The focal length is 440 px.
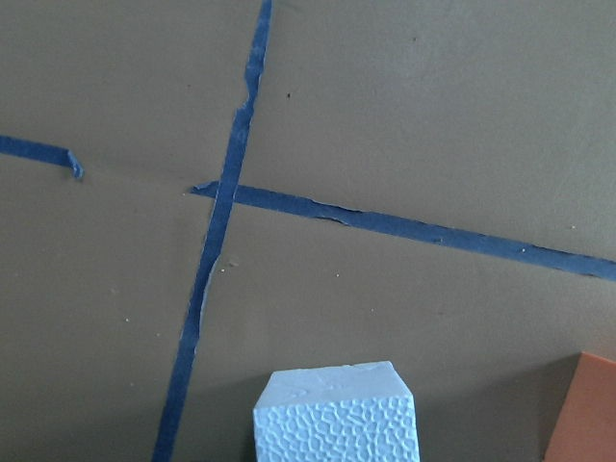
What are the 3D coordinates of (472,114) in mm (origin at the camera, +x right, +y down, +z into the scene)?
(85, -60, 231)

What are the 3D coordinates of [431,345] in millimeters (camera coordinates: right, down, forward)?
(61, 58, 222)

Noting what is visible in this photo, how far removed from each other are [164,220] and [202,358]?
0.074 meters

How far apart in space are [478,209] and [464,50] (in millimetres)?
85

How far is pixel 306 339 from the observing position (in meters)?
0.226

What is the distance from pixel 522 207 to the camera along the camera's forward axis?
0.226 m

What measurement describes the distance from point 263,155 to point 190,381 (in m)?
0.123

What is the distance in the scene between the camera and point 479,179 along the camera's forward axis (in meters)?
0.228

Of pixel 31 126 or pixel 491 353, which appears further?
pixel 31 126

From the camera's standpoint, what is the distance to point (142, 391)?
228 mm

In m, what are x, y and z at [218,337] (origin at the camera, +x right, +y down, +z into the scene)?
(-0.047, 0.055, 0.228)

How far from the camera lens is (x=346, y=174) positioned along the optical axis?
0.232 metres

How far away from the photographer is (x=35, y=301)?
0.235 m

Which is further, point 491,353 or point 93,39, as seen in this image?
point 93,39

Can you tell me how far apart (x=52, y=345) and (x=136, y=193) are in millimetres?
90

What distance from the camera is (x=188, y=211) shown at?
0.770 feet

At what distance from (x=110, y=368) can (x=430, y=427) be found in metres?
0.165

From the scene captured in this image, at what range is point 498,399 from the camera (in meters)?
0.218

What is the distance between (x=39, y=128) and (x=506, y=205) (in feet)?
0.827

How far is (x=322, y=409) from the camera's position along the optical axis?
16.1 cm
